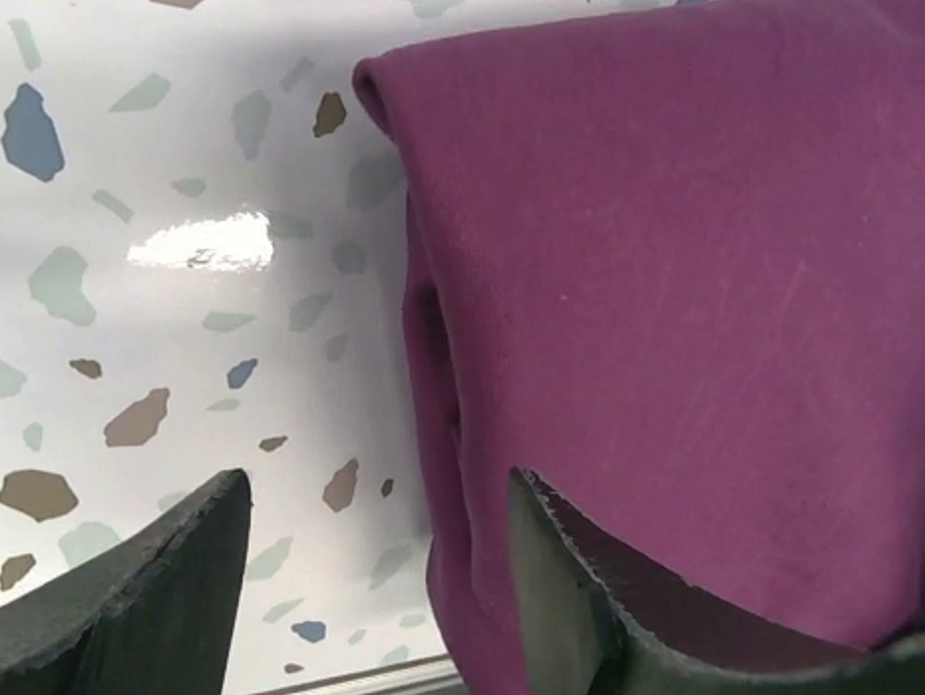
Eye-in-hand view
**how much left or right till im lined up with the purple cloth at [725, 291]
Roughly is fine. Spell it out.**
nine centimetres right

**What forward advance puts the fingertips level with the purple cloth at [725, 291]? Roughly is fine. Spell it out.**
six centimetres

